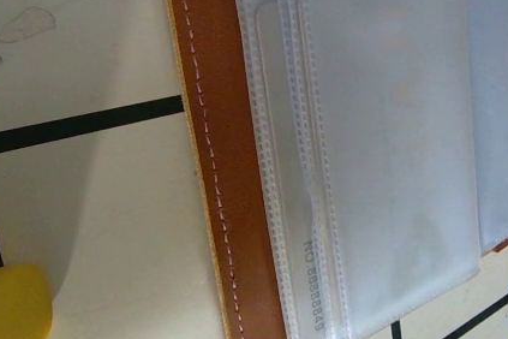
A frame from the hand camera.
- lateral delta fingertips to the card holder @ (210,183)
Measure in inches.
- 0.6in to the left
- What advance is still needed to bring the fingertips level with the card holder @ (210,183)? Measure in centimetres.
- about 2.1cm
